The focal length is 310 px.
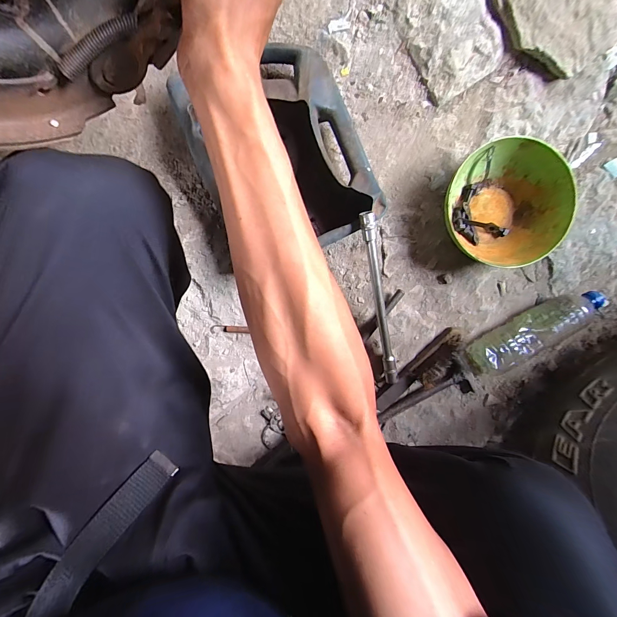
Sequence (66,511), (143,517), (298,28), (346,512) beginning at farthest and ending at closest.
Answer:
1. (298,28)
2. (143,517)
3. (66,511)
4. (346,512)

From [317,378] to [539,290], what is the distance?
20.78 inches

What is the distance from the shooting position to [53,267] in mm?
214

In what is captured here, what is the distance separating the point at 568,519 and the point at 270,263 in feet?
0.787

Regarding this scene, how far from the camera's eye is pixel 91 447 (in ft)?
0.811

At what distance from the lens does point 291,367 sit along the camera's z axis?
0.221m

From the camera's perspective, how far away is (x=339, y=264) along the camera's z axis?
1.789ft

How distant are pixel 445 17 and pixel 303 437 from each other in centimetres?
62.3

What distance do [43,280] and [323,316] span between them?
0.644ft

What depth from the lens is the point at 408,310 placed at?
0.547 metres

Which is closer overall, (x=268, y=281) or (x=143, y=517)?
(x=268, y=281)

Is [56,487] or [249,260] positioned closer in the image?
[249,260]

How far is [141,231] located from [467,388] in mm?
570

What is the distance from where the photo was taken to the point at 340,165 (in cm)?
52.3

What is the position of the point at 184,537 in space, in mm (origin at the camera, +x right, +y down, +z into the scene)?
(-107, 196, 264)

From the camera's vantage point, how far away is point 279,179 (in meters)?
0.197

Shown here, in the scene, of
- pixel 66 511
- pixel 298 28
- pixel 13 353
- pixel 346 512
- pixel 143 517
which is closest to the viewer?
pixel 346 512

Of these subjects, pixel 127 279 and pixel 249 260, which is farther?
pixel 127 279

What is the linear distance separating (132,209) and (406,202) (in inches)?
17.24

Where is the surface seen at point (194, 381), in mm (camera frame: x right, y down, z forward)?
(-127, 82, 342)

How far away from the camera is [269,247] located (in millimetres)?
205

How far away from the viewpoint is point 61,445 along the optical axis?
0.233 m

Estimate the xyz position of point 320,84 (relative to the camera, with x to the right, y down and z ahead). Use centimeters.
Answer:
(1.6, -31.6, 43.4)
